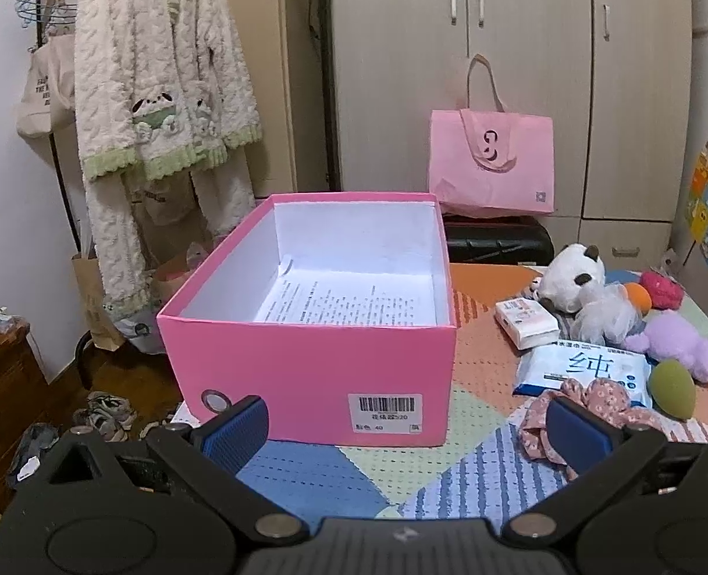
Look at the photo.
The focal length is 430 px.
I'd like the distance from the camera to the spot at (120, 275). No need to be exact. 915 mm
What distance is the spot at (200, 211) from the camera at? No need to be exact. 1346 mm
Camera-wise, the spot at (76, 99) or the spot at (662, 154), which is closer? the spot at (76, 99)
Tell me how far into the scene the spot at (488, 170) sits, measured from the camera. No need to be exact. 992 mm
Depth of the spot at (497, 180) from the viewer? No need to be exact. 990 mm
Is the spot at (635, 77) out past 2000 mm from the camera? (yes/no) no
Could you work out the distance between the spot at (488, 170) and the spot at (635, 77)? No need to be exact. 544 mm
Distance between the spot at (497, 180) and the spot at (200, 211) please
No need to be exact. 916 mm
